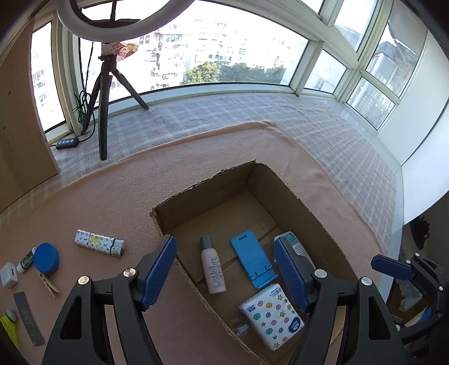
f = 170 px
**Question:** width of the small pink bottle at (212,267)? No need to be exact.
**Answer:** 2 centimetres

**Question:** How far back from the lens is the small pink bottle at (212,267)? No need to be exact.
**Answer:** 19 centimetres

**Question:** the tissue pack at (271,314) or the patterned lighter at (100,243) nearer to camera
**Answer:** The tissue pack

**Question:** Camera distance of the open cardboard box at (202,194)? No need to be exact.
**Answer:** 22 centimetres

